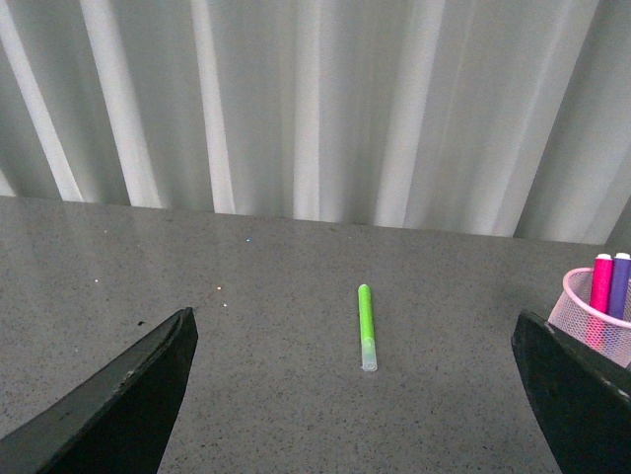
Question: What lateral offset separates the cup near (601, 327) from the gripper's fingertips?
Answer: Right 26.7 centimeters.

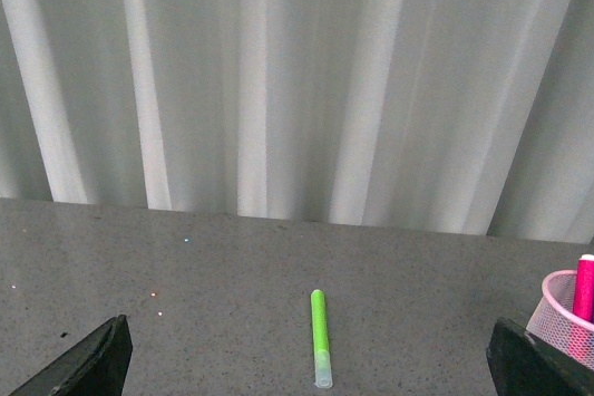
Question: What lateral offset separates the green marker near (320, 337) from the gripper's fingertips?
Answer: Right 4.9 centimeters.

